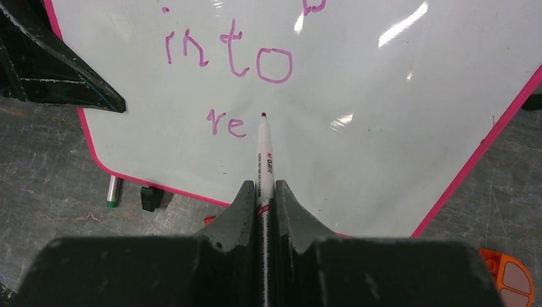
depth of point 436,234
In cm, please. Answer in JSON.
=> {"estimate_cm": 32}
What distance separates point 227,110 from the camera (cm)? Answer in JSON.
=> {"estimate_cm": 23}
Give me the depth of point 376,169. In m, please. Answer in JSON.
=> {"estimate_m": 0.23}
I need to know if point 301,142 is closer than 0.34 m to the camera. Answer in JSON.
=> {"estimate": true}
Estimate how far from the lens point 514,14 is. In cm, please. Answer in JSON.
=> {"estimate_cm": 16}
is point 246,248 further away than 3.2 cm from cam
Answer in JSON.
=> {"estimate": true}
